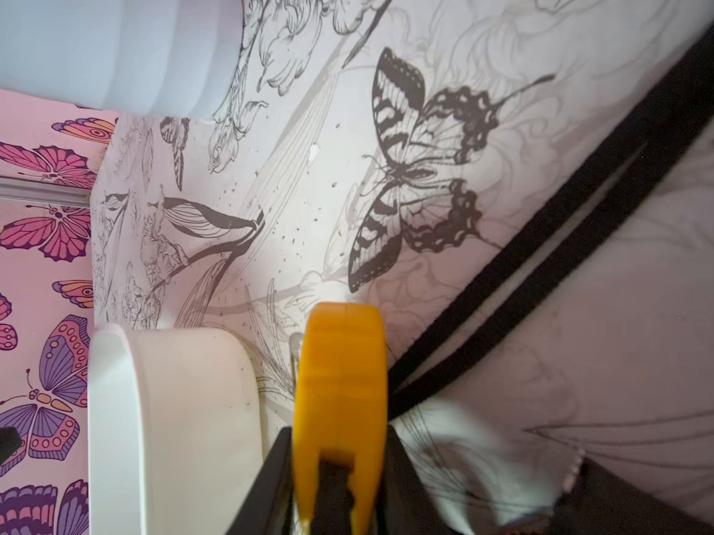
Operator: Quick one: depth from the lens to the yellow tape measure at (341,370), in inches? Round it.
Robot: 3 in
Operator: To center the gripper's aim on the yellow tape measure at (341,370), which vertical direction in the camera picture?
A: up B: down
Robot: A
